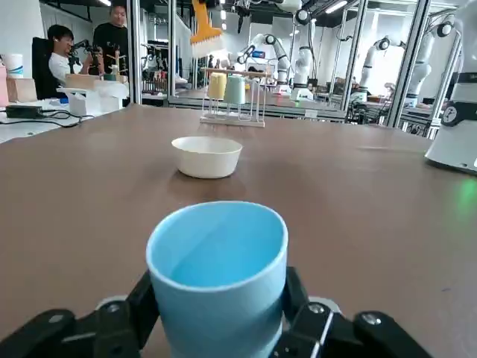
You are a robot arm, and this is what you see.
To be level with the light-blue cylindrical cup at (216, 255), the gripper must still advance 2cm.
